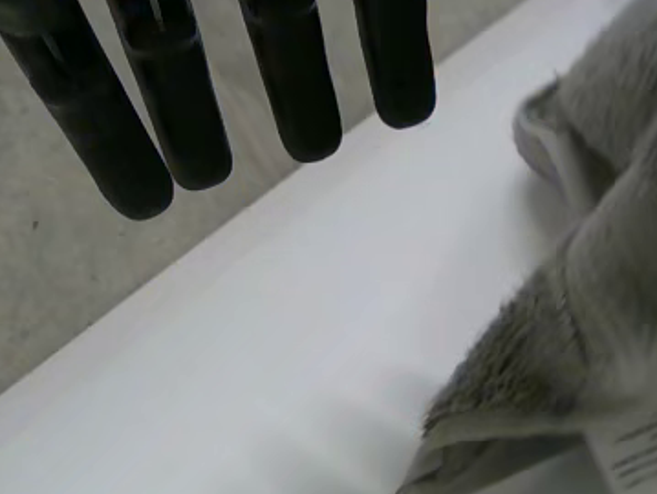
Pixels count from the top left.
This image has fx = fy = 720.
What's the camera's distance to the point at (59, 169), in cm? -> 65.7 cm
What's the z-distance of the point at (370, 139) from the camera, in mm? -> 664 mm
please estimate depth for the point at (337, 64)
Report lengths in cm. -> 76.0 cm
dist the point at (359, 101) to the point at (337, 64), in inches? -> 1.7 in
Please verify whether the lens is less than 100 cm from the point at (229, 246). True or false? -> true
